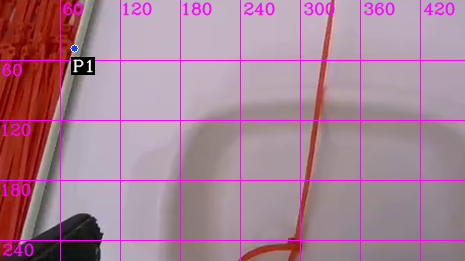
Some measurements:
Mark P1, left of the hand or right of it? left
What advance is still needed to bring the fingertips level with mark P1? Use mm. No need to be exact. 242 mm
